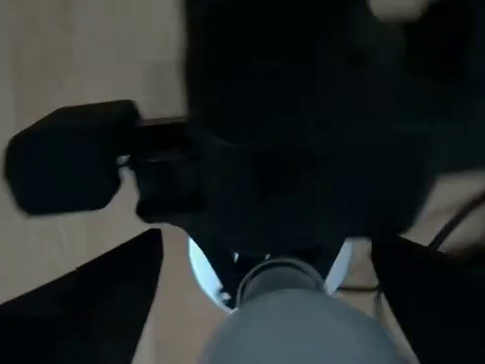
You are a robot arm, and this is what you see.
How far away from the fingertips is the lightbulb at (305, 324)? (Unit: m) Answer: 0.035 m
